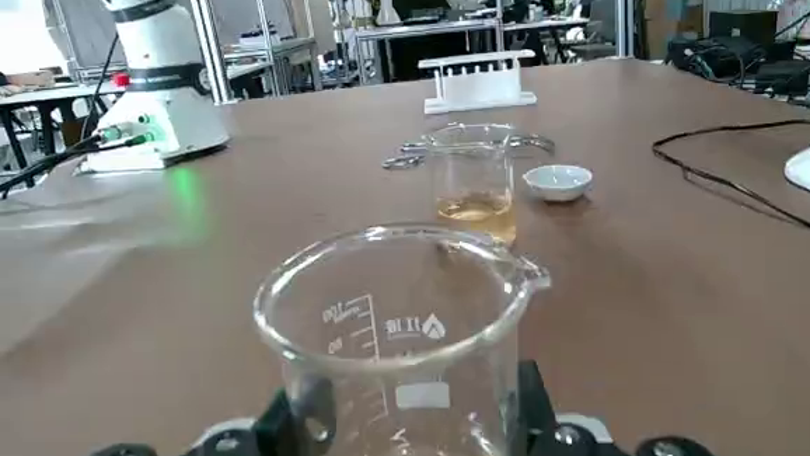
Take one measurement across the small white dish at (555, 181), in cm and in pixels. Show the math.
Physical size ~ 6.3 cm
Edges: (526, 183), (590, 183)
Apparent size = 590 - 526 = 64 px
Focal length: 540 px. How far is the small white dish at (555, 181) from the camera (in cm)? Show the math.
Depth = focal length * physical size / apparent size = 540 * 6.3 / 64 = 53.2 cm
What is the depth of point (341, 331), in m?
0.14
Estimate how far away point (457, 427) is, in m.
0.11
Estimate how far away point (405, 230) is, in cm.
15.0
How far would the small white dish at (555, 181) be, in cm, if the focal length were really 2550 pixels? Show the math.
Depth = focal length * physical size / apparent size = 2550 * 6.3 / 64 = 251.0 cm
